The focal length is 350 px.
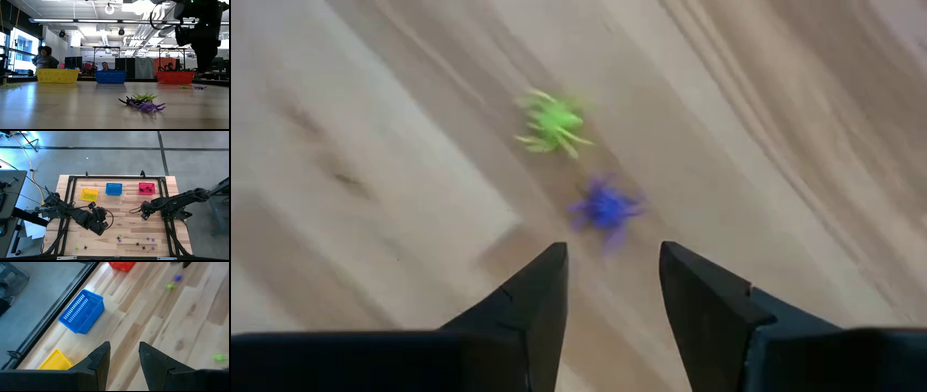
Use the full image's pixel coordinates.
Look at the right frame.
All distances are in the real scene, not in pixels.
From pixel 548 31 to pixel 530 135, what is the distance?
0.044 metres

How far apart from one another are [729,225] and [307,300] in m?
0.211

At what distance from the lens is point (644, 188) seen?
0.155 m

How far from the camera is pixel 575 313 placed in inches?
6.65

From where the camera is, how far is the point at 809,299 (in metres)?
0.158

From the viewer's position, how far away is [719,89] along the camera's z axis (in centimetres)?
14.6

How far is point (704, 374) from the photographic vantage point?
0.250ft

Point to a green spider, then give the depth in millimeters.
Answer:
(552, 120), 153 millimeters

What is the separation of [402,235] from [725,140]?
0.154 m

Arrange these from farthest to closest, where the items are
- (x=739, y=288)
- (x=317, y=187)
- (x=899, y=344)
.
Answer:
1. (x=317, y=187)
2. (x=739, y=288)
3. (x=899, y=344)

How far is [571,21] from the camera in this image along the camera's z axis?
0.477ft

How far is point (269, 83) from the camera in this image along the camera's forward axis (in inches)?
6.31

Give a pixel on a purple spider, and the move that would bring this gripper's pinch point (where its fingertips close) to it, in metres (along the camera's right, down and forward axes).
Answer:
(605, 207), offset (-0.001, -0.014, 0.049)

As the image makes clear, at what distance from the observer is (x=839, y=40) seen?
139 mm

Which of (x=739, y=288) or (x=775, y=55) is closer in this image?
(x=739, y=288)

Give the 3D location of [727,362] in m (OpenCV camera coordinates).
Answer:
(0.027, 0.031, 0.067)

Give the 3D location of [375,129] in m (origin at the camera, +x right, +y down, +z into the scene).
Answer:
(-0.095, -0.031, 0.160)

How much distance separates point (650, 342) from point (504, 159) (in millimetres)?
110

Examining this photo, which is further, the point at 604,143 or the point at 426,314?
the point at 426,314
